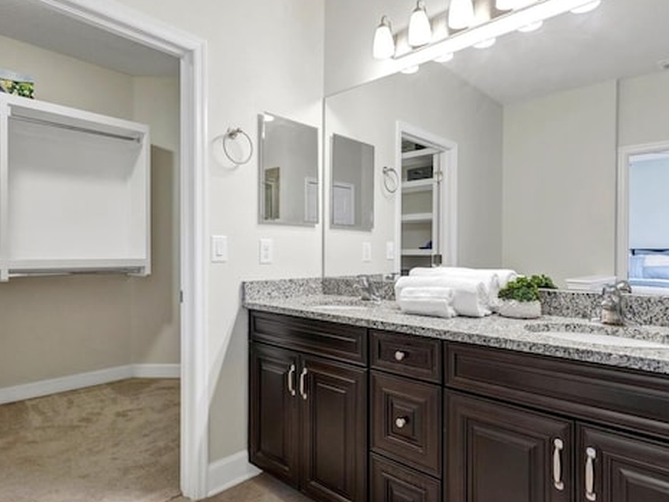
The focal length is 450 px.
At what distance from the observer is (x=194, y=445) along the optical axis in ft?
6.77

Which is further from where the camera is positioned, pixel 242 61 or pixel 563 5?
pixel 242 61

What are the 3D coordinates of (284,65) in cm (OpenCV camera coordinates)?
(-28, -101, 250)

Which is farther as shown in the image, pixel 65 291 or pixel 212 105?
pixel 65 291

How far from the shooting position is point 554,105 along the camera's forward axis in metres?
1.87

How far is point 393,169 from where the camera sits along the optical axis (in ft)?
7.96

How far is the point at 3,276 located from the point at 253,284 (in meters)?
1.94

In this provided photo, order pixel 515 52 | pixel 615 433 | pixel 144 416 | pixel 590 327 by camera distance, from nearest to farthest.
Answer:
pixel 615 433
pixel 590 327
pixel 515 52
pixel 144 416

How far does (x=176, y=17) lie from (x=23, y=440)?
2.53m

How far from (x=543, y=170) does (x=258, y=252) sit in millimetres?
1389

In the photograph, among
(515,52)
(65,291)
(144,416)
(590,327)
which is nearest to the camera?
(590,327)

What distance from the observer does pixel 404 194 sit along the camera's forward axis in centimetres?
239

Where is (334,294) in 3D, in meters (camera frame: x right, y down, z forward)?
(0.00, 0.25, 2.57)

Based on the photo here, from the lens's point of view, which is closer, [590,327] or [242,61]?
[590,327]

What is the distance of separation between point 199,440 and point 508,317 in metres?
1.49

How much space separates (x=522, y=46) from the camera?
1.92 m

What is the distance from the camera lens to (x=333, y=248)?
2.64 m

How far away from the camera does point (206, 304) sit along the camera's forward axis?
210cm

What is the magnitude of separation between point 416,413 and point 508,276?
742 mm

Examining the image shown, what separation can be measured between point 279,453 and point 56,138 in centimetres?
291

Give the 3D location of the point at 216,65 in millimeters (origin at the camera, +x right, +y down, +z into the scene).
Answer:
(-563, -882, 2185)

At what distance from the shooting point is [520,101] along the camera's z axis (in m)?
1.95

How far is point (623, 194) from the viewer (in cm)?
169
